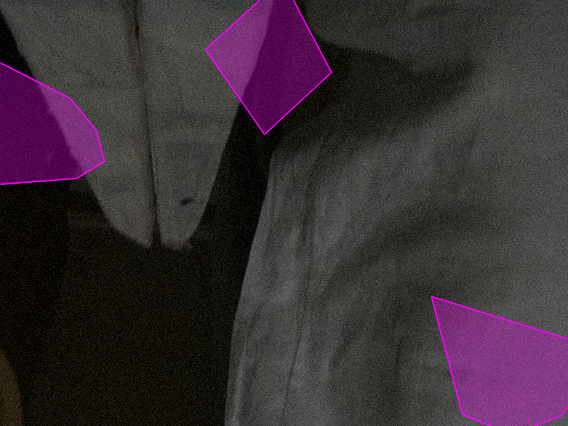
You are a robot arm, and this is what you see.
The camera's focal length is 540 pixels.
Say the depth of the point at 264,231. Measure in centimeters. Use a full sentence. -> The camera is separated from the point at 264,231 by 30.7 cm.
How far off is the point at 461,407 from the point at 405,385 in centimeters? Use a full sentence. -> Between the point at 405,385 and the point at 461,407, the distance is 2.3 cm.
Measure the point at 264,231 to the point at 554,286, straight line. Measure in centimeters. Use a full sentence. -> The point at 264,231 and the point at 554,286 sit about 14.9 cm from each other.
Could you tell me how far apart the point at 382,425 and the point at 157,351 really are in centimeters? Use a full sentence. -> The distance of the point at 382,425 from the point at 157,351 is about 51.1 cm.
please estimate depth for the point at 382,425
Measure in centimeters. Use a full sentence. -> The point at 382,425 appears at a camera distance of 26.0 cm.
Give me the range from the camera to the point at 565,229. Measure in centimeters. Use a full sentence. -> The distance between the lens and the point at 565,229 is 19.4 cm.
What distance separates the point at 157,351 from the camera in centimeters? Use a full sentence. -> From the lens, the point at 157,351 is about 71.5 cm away.
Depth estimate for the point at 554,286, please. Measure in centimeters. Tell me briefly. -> The scene depth at the point at 554,286 is 20.1 cm.
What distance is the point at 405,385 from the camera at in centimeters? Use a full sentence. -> The point at 405,385 lies at roughly 23.9 cm from the camera.
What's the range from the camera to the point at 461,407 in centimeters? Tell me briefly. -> The depth of the point at 461,407 is 22.6 cm.
